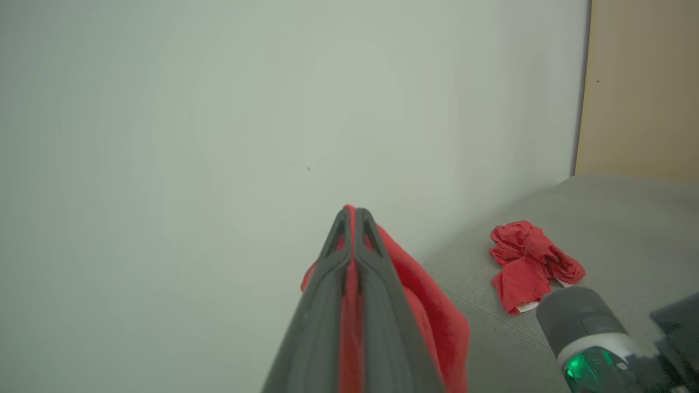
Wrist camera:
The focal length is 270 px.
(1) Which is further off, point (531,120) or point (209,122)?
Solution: point (531,120)
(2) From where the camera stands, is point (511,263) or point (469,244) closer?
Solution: point (511,263)
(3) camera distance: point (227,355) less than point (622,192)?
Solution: yes
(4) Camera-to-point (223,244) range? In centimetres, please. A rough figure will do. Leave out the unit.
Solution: 51
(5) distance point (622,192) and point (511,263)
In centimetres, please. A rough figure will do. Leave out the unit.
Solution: 71
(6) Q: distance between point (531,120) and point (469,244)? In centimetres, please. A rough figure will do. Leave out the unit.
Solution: 72
